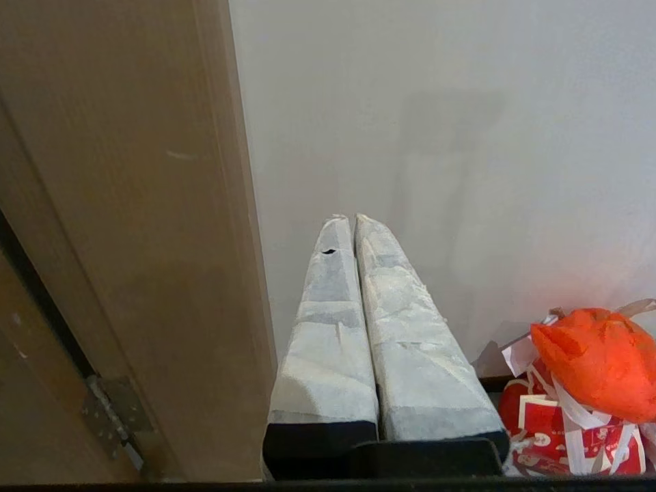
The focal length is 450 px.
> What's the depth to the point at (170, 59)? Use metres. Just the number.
0.362
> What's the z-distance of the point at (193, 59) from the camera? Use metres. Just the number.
0.363
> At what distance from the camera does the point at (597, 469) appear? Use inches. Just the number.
28.4
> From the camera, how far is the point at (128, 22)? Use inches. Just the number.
13.5
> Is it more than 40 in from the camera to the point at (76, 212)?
no
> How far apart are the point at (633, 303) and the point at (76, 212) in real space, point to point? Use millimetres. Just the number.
936
